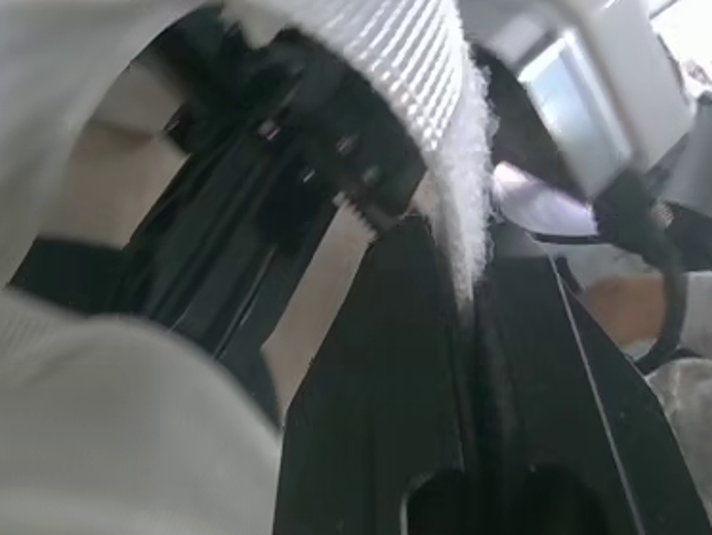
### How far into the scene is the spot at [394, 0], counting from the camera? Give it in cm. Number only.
7.4

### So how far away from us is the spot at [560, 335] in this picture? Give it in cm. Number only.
6.9

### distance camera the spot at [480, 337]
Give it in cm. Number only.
7.2

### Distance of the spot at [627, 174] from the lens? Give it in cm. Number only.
14.0

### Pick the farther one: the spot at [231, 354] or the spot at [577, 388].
spot at [231, 354]

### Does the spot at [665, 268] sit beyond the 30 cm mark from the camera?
no

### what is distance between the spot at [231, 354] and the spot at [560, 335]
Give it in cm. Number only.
9.9

